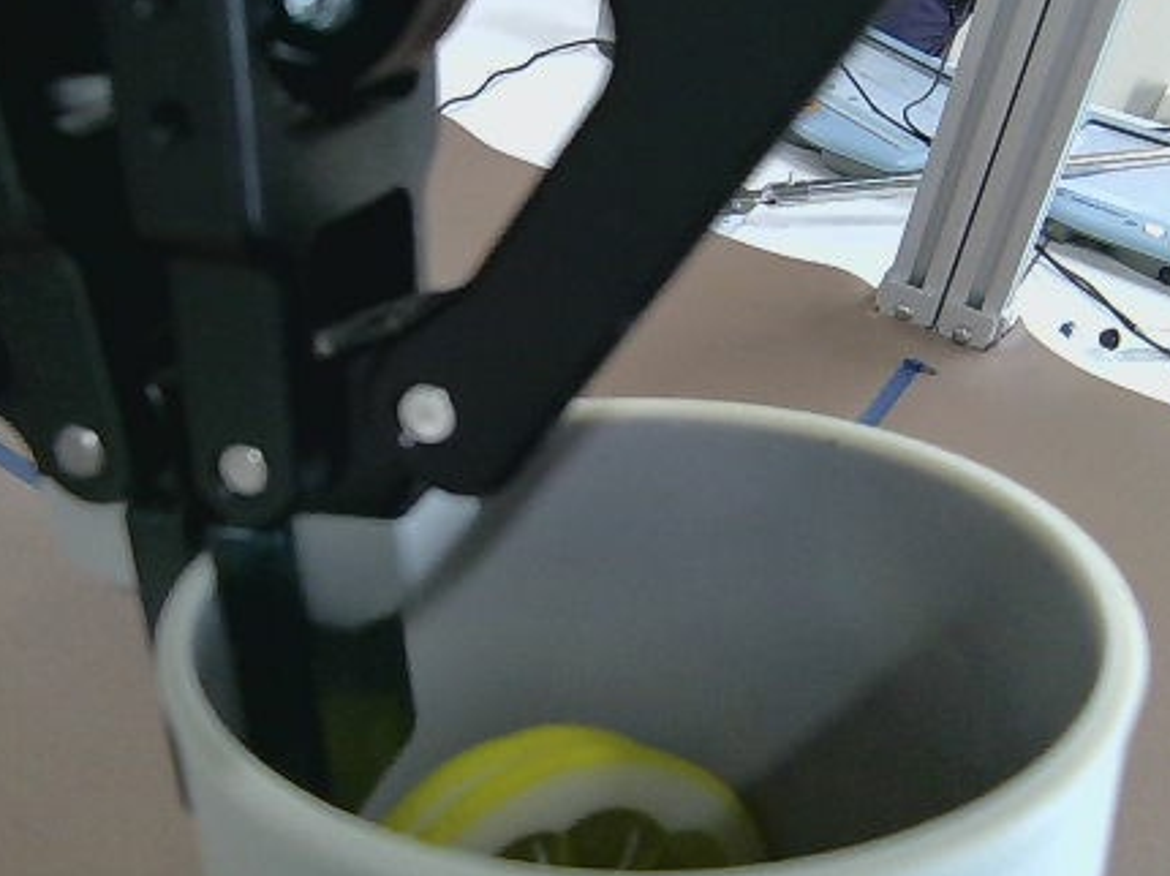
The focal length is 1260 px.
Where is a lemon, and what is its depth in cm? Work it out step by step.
Location: (575, 798)
Endpoints: (416, 788), (745, 804)
Apparent span = √((745 - 416)² + (804 - 788)²) = 329 px
True span ≈ 4.4 cm
Distance from the camera = focal length · true span / apparent span = 1260 · 4.4 / 329 = 16.9 cm
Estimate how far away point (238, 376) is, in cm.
12.1
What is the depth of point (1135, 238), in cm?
97.1
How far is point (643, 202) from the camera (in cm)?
10.2
